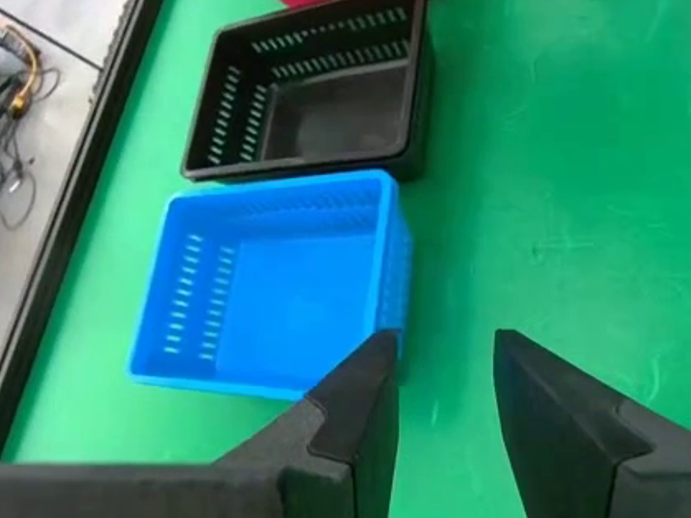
- Tell me: pixel (x=329, y=381) or pixel (x=71, y=111), which is nearer the camera?
Options: pixel (x=71, y=111) | pixel (x=329, y=381)
- pixel (x=329, y=381)
- For this image, determine the depth of pixel (x=320, y=215).
Options: 10.7 centimetres | 15.3 centimetres | 31.2 centimetres | 21.8 centimetres
- 31.2 centimetres
- What's the camera depth reading for pixel (x=307, y=367)?
Options: 50.3 centimetres | 79.1 centimetres | 32.0 centimetres | 20.3 centimetres
- 32.0 centimetres
